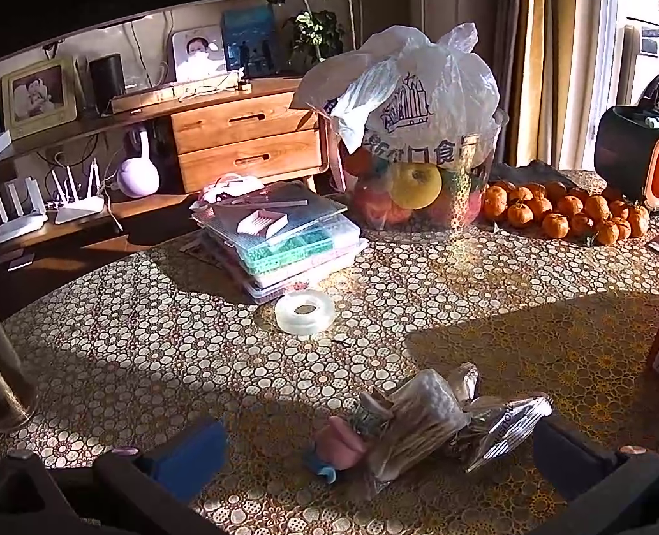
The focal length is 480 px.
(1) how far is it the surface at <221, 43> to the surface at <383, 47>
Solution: 56.7 inches.
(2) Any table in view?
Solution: Yep.
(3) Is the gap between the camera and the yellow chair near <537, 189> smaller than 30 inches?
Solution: Not in view.
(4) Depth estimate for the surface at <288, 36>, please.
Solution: 66.3 inches.
